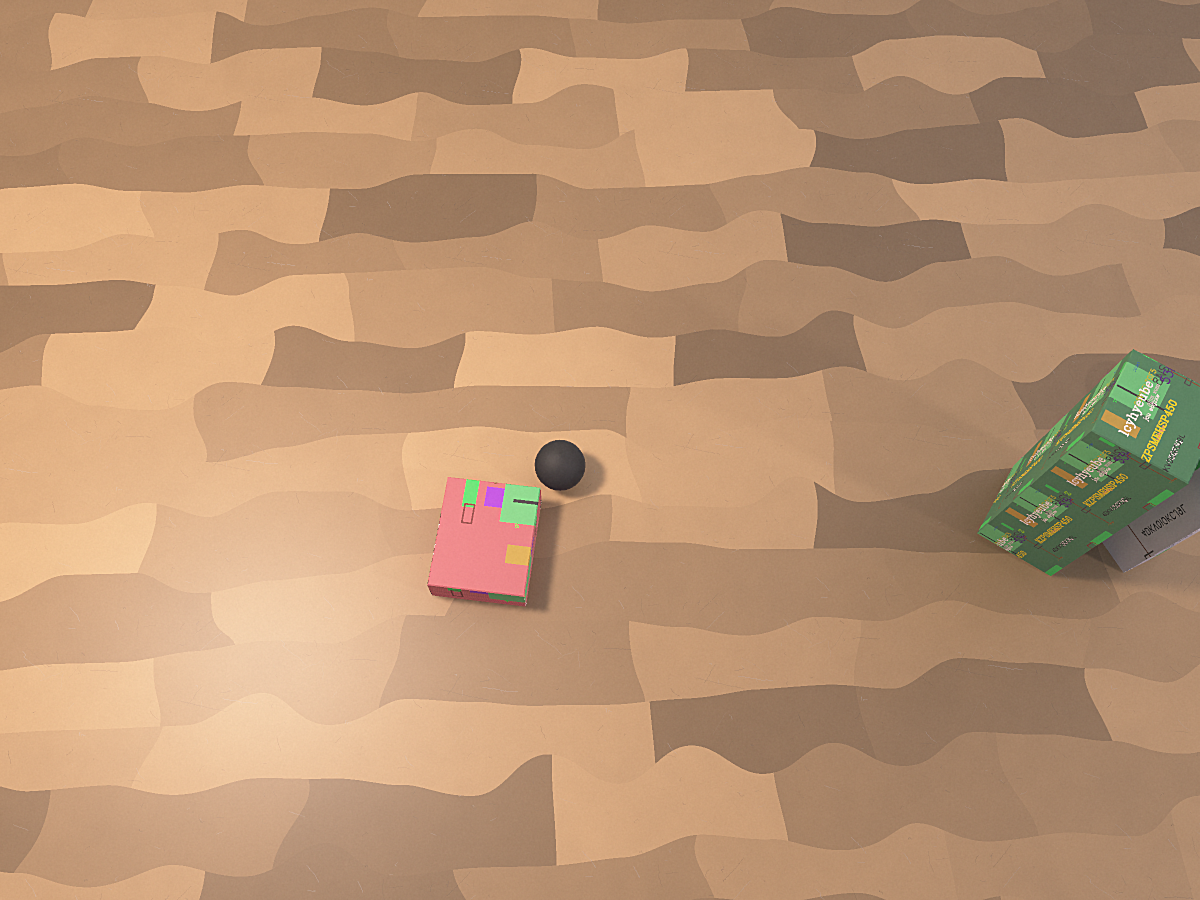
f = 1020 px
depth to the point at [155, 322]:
861 millimeters.
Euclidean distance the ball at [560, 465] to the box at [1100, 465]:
371 millimeters.
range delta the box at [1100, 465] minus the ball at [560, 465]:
-130 millimeters.
